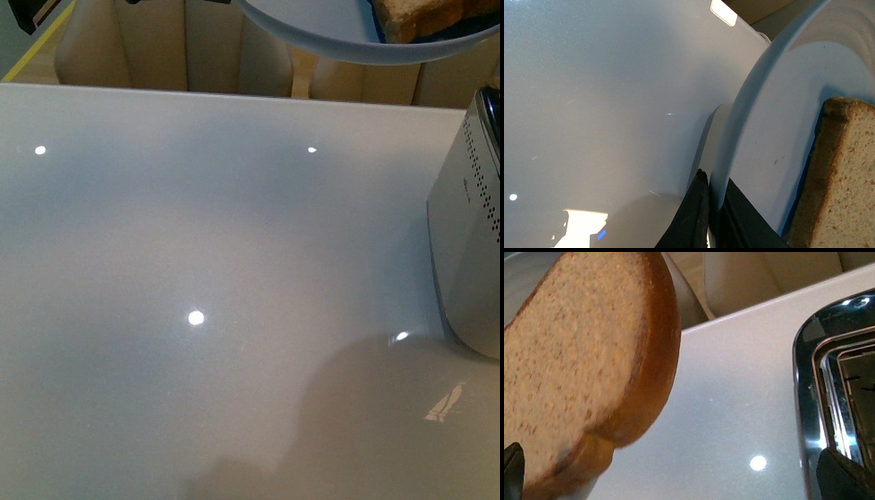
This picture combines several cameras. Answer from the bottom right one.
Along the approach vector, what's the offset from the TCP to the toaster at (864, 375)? Approximately 15.2 cm.
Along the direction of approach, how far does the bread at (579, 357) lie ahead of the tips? Around 4.4 cm forward.
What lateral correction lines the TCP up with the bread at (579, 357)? My estimate is 3.1 cm left.
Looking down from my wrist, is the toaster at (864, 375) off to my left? no
